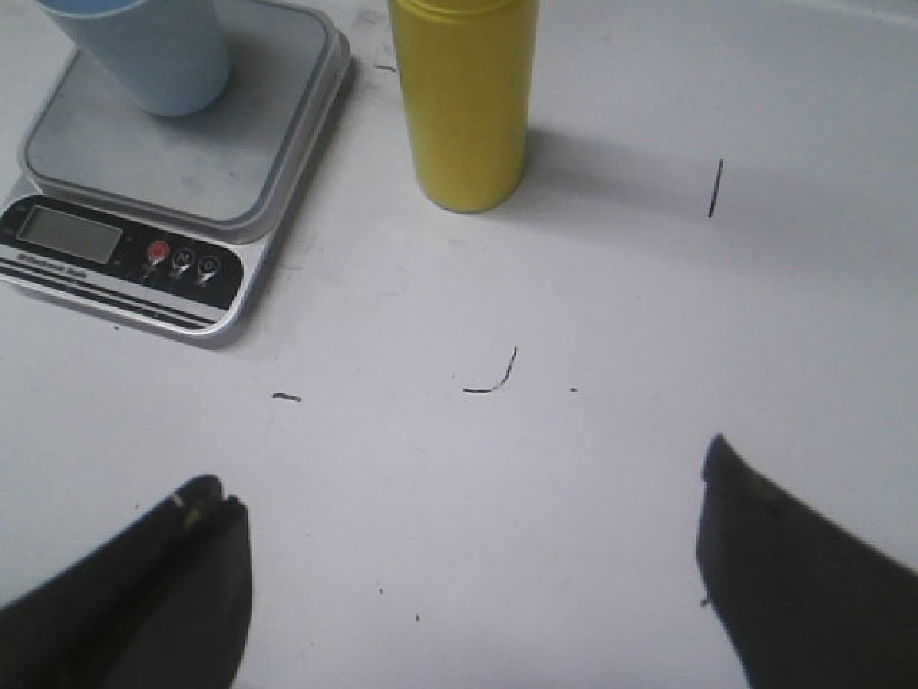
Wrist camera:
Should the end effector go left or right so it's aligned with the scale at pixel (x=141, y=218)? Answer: left
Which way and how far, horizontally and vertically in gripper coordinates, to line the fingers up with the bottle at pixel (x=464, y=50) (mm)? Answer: 1 mm left and 75 mm up
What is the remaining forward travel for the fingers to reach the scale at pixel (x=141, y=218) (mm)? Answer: 279 mm
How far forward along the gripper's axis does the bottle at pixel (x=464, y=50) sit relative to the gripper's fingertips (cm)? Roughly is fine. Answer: 20 cm
